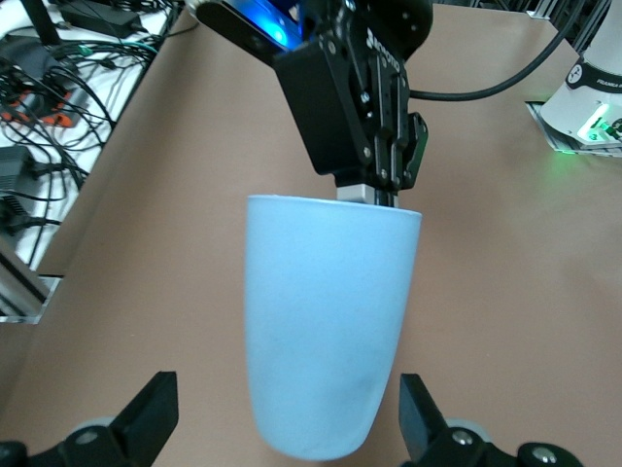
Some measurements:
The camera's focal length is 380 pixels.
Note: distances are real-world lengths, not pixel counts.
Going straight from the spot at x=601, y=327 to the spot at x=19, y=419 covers 77 cm.
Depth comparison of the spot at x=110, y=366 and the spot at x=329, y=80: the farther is the spot at x=110, y=366.
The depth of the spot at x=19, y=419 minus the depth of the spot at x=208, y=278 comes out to -14 cm.
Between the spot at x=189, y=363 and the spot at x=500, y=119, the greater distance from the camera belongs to the spot at x=500, y=119.
